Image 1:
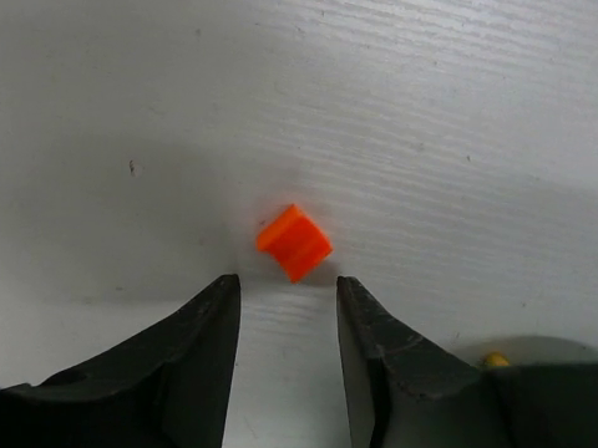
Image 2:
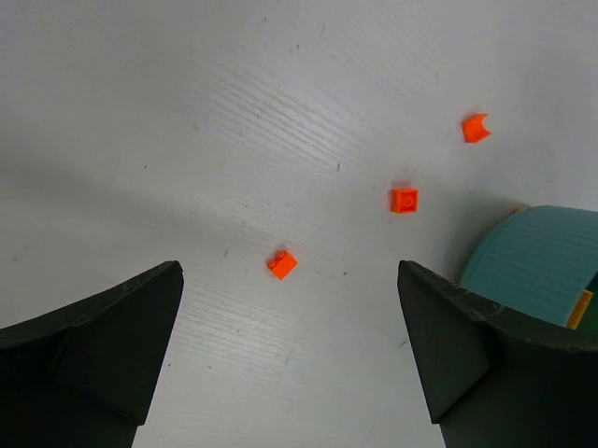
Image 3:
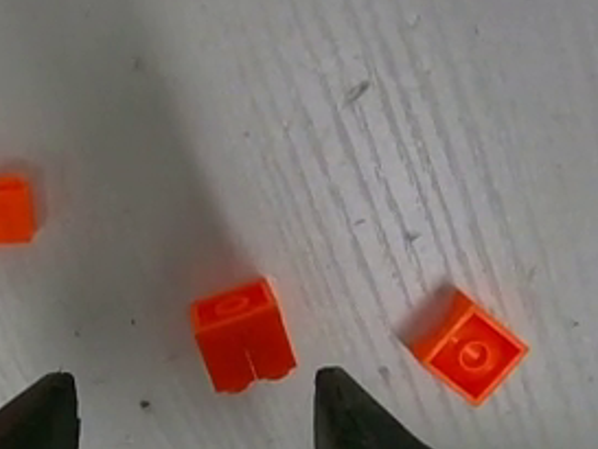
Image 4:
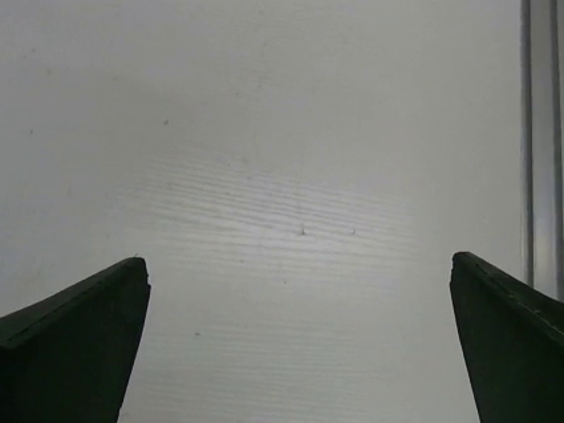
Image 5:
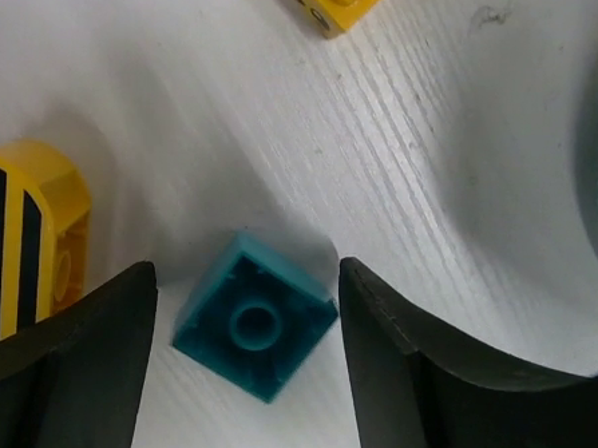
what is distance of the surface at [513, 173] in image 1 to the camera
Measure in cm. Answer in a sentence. The camera depth at the surface at [513, 173] in image 1 is 15 cm.
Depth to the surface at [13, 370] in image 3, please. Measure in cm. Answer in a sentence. The surface at [13, 370] in image 3 has a depth from the camera of 16 cm.
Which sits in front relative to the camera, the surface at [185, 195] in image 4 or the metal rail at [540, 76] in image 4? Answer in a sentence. Comparing the surface at [185, 195] in image 4 and the metal rail at [540, 76] in image 4, the smaller distance from the camera belongs to the surface at [185, 195] in image 4.
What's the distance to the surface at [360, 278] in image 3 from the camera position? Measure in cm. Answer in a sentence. The estimated depth of the surface at [360, 278] in image 3 from the camera is 17 cm.
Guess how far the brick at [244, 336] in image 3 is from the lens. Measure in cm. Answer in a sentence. The depth of the brick at [244, 336] in image 3 is 15 cm.
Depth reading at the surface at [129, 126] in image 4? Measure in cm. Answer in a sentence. The surface at [129, 126] in image 4 sits 37 cm from the camera.
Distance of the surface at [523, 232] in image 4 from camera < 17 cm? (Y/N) N
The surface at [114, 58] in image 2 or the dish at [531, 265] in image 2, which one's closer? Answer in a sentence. In the comparison between the dish at [531, 265] in image 2 and the surface at [114, 58] in image 2, the closer to the camera is the surface at [114, 58] in image 2.
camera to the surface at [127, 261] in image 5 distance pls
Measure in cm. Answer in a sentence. The image puts the surface at [127, 261] in image 5 at a depth of 15 cm.
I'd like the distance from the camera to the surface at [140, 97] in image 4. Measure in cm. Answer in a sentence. The surface at [140, 97] in image 4 lies at roughly 37 cm from the camera.
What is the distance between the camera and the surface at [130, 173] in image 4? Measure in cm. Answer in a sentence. The depth of the surface at [130, 173] in image 4 is 36 cm.
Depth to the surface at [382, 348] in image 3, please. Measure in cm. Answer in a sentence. Relative to the camera, the surface at [382, 348] in image 3 sits at a depth of 18 cm.
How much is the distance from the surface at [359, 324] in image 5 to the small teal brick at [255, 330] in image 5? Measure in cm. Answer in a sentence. distance from the surface at [359, 324] in image 5 to the small teal brick at [255, 330] in image 5 is roughly 3 cm
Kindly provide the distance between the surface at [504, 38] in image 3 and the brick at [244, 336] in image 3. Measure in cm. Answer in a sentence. The distance separating the surface at [504, 38] in image 3 and the brick at [244, 336] in image 3 is roughly 7 cm.
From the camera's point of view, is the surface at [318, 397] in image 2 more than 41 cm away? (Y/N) N
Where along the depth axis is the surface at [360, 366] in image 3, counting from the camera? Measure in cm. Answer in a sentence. The estimated depth of the surface at [360, 366] in image 3 from the camera is 18 cm.
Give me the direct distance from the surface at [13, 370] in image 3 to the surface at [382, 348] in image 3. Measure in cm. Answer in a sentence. A string stretched from the surface at [13, 370] in image 3 to the surface at [382, 348] in image 3 would measure 7 cm.
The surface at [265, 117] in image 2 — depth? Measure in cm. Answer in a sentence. From where the picture was taken, the surface at [265, 117] in image 2 is about 21 cm away.
